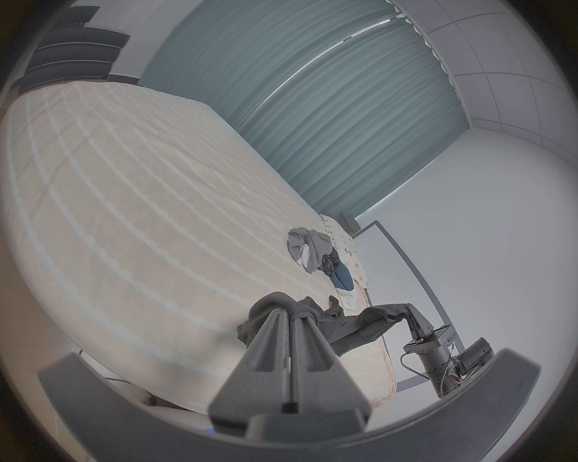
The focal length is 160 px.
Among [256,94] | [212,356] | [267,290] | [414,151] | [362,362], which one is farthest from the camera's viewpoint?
[414,151]

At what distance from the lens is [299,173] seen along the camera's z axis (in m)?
1.64

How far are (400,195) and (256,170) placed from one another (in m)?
1.63

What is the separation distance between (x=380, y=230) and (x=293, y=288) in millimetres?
1327

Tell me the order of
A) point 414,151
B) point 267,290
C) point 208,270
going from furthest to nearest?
1. point 414,151
2. point 267,290
3. point 208,270

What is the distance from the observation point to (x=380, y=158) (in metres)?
1.49

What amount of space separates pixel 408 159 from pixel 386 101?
71.4 cm

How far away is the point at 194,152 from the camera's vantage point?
487 millimetres

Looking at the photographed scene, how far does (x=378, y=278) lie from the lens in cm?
112.0

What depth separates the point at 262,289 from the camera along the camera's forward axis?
385 millimetres

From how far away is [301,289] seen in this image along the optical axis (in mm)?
518

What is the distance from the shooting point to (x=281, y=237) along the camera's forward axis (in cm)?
63.8

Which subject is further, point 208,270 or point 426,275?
point 426,275

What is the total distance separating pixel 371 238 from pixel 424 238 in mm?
512

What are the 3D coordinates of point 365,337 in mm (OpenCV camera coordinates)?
(134, 184, 218)

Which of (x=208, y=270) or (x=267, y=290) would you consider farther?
(x=267, y=290)

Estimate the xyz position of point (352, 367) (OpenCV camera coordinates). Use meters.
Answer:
(0.239, 0.507, 0.435)

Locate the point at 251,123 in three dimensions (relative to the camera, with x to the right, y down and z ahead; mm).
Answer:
(-363, -1082, 1359)

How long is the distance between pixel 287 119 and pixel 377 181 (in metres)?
1.21

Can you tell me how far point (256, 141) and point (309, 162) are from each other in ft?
1.98

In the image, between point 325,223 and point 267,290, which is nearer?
point 267,290

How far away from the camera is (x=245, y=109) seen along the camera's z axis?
1283mm

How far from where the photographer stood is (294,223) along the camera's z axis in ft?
2.79
